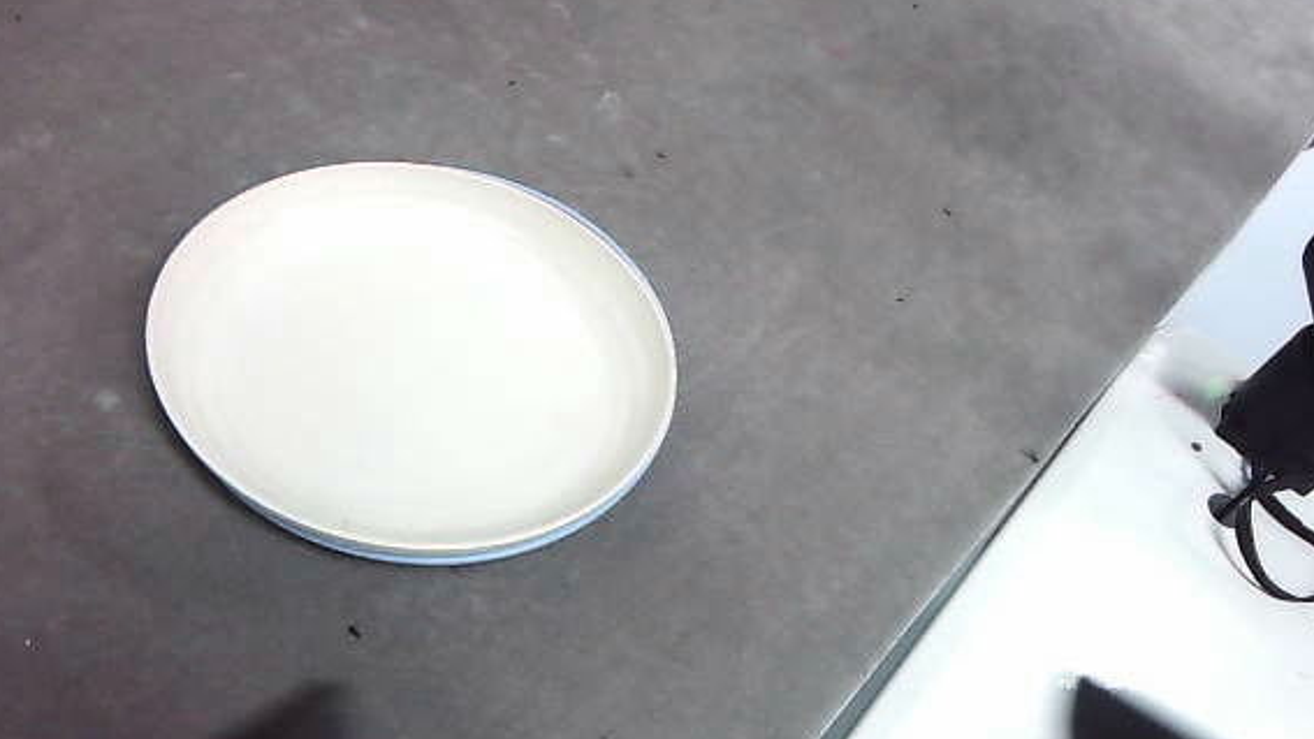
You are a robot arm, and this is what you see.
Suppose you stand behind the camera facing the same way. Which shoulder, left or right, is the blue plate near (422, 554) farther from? right
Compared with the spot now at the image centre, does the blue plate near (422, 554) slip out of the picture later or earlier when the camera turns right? earlier
